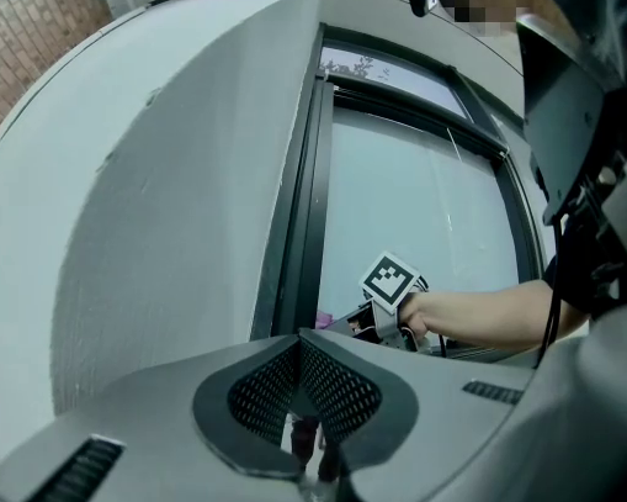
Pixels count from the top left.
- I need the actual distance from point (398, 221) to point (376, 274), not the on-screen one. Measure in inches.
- around 10.0 in
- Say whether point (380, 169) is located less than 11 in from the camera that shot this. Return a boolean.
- false
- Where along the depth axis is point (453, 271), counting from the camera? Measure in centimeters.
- around 44.7 cm
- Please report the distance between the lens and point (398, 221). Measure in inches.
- around 18.0 in
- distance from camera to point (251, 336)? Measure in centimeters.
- around 25.1 cm
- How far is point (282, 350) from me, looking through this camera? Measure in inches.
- around 3.4 in
